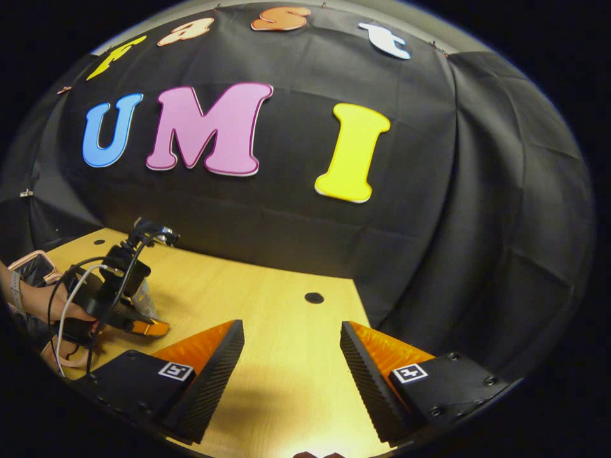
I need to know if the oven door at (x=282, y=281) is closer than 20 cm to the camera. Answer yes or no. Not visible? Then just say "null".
null

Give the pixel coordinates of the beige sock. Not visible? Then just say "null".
null

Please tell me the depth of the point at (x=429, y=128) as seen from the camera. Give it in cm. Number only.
50.6

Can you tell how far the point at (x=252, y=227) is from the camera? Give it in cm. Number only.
55.8

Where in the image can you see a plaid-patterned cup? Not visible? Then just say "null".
null

